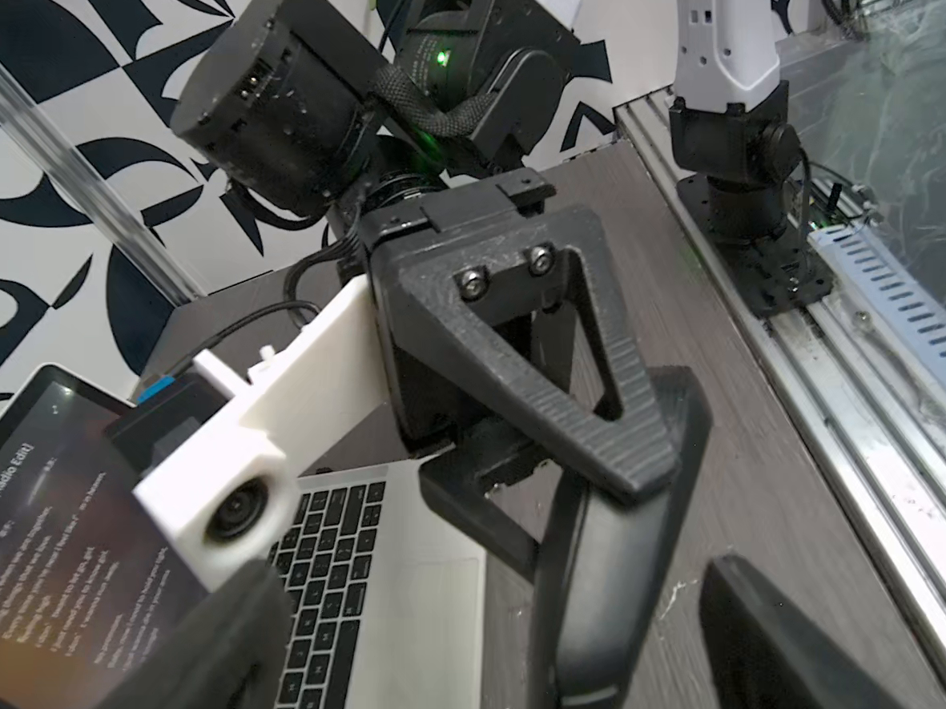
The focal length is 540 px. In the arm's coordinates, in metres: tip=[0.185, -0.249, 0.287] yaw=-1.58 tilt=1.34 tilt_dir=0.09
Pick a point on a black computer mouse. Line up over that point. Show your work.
Black computer mouse: pixel (606, 574)
Where the gripper would land: (523, 632)
Offset right in the picture ~ 0.020 m
Offset up in the picture ~ 0.006 m
Picture right, in the arm's axes = (cos(yaw), sin(yaw)) = (cos(-1.58), sin(-1.58)) = (-0.009, -1.000)
Picture up, in the arm's axes = (-sin(yaw), cos(yaw)) = (1.000, -0.009)
Move = offset right * picture right + offset up * picture up = 0.020 * (-0.009, -1.000) + 0.006 * (1.000, -0.009) = (0.006, -0.020) m
Target = tip + move = (0.185, -0.249) + (0.006, -0.020) = (0.191, -0.269) m
Length of the move = sqrt(0.006**2 + (-0.020)**2) = 0.021 m
Lined up to begin with (within 0.02 m)? 0.021 >= 0.02, so no
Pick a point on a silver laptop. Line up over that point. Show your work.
Silver laptop: pixel (390, 616)
Where the gripper would land: (523, 632)
Offset right in the picture ~ -0.175 m
Offset up in the picture ~ 0.103 m
Picture right, in the arm's axes = (cos(yaw), sin(yaw)) = (cos(-1.58), sin(-1.58)) = (-0.009, -1.000)
Picture up, in the arm's axes = (-sin(yaw), cos(yaw)) = (1.000, -0.009)
Move = offset right * picture right + offset up * picture up = -0.175 * (-0.009, -1.000) + 0.103 * (1.000, -0.009) = (0.105, 0.174) m
Target = tip + move = (0.185, -0.249) + (0.105, 0.174) = (0.290, -0.075) m
Length of the move = sqrt(0.105**2 + 0.174**2) = 0.203 m
Lined up to begin with (within 0.02 m)? 0.203 >= 0.02, so no
